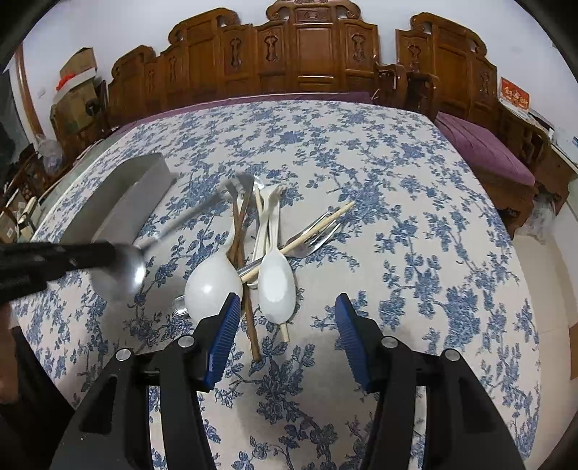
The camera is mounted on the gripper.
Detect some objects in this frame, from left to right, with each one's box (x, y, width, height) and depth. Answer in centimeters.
white plastic spoon: [185, 221, 58, 105]; 17.2 cm
wooden chopstick: [236, 230, 25, 132]; 18.7 cm
metal fork: [237, 212, 106, 65]; 21.5 cm
wooden chopstick: [241, 201, 114, 82]; 21.7 cm
white plastic spoon: [247, 184, 33, 105]; 25.1 cm
white plastic spoon: [258, 194, 38, 148]; 17.1 cm

